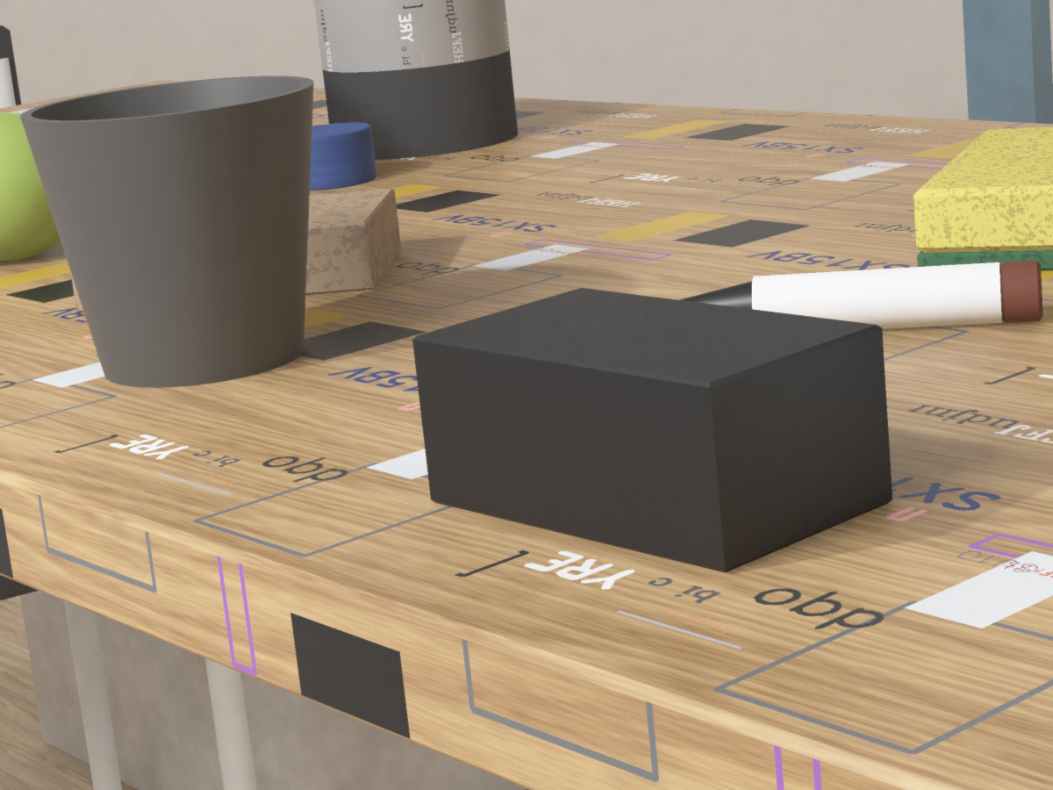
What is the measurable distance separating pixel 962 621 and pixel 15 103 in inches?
73.24

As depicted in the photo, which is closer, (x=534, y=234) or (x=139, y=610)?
(x=139, y=610)

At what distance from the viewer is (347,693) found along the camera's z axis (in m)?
0.466

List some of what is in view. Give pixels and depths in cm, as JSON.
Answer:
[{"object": "marker", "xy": [898, 295], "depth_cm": 61.5}, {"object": "box", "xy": [657, 423], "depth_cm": 44.7}]

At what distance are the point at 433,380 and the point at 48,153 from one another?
0.183 metres

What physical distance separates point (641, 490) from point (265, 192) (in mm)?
214

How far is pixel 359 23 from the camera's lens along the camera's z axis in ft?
3.344

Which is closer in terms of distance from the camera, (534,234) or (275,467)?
(275,467)

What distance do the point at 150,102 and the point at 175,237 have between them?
0.079 metres

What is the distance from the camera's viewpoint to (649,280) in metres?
0.719

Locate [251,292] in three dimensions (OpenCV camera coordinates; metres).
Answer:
(-0.077, -0.029, 0.638)

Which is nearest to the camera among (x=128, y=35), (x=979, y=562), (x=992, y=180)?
(x=979, y=562)

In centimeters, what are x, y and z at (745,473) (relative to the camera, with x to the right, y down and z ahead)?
(4.3, 1.5, 44.4)

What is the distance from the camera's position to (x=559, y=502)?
1.560 feet

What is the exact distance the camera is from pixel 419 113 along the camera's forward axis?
102.4 cm

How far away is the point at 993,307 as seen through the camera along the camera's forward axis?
0.611m

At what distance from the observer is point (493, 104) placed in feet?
3.412

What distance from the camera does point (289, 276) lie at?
648mm
